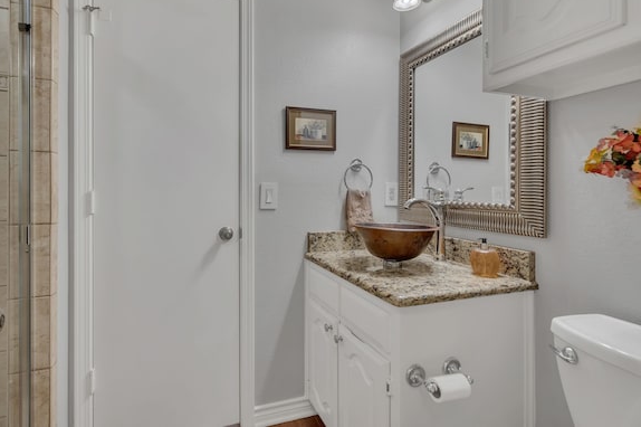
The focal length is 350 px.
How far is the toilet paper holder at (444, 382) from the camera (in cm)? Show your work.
Endpoints: (410, 386), (469, 376)
True size ≈ 18.7 cm
Size in pixels = √((469 - 410)² + (386 - 376)²) = 60 px
Depth = focal length · true size / size in pixels = 350 · 18.7 / 60 = 109.1 cm
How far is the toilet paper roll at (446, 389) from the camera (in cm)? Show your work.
Endpoints: (427, 390), (471, 383)
True size ≈ 13.2 cm
Size in pixels = √((471 - 427)² + (390 - 383)²) = 45 px
Depth = focal length · true size / size in pixels = 350 · 13.2 / 45 = 102.7 cm
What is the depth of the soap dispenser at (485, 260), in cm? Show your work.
Endpoints: (484, 238), (484, 277)
True size ≈ 14.9 cm
Size in pixels = 277 - 238 = 39 px
Depth = focal length · true size / size in pixels = 350 · 14.9 / 39 = 133.7 cm
